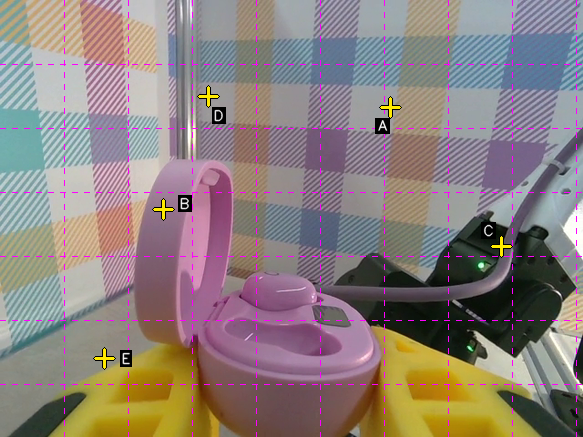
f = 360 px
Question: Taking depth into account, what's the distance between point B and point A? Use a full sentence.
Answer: The segment joining point B and point A has a length of 70.8 cm.

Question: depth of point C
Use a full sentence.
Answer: The camera sees point C at a depth of 26.2 cm.

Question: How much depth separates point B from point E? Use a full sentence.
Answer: From the viewpoint, point E is farther than point B by approximately 45.4 cm.

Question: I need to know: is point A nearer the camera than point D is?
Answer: Yes

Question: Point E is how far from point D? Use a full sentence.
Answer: Measured point to point, point D and point E are 58.7 cm apart.

